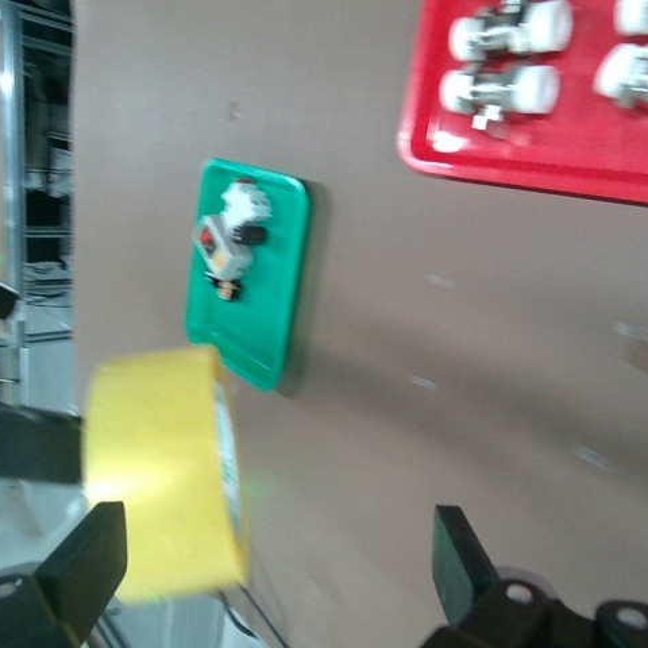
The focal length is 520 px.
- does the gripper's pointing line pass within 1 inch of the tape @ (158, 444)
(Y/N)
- N
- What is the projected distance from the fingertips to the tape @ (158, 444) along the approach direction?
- That'd be 1.3 inches.
